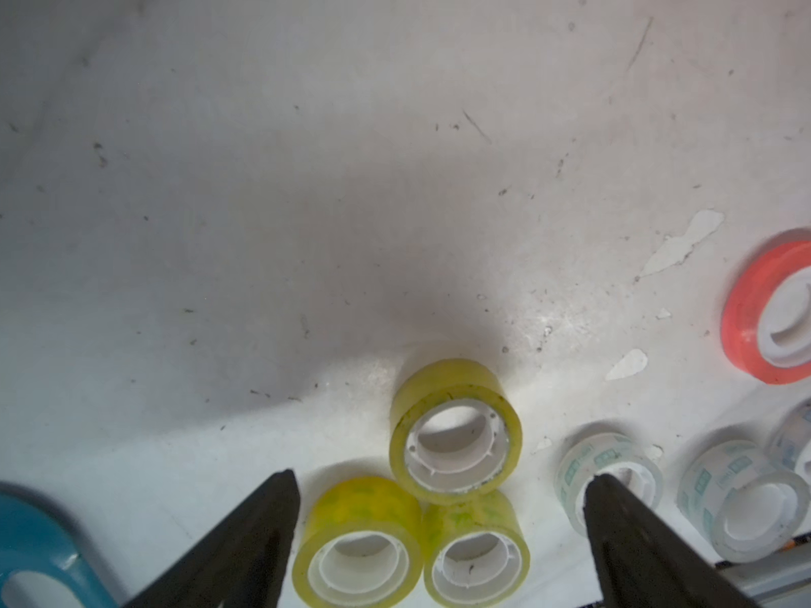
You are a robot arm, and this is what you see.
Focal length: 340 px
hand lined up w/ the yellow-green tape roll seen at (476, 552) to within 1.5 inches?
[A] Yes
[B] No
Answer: B
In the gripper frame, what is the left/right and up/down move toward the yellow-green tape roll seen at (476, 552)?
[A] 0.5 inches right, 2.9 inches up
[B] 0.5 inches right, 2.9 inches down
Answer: B
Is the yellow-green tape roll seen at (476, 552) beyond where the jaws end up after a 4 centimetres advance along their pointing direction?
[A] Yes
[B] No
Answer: B
